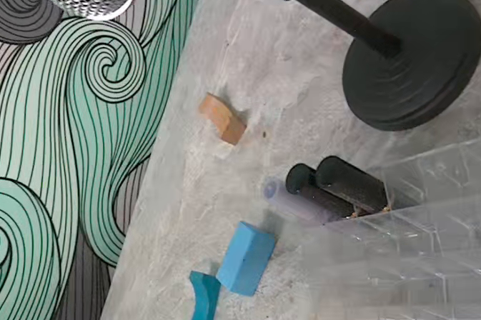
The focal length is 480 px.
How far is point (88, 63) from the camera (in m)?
0.683
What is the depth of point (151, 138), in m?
0.733
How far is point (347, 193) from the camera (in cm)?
31.6
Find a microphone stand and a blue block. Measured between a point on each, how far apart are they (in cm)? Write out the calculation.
Microphone stand: at (414, 50), depth ≈ 34.7 cm
Blue block: at (253, 243), depth ≈ 42.4 cm
Offset across the image ≈ 17.7 cm
Depth offset = 42.4 − 34.7 = 7.7 cm
Straight-line distance = √(offset across the image² + depth offset²) = √(17.7² + 7.7²) = 19.3 cm
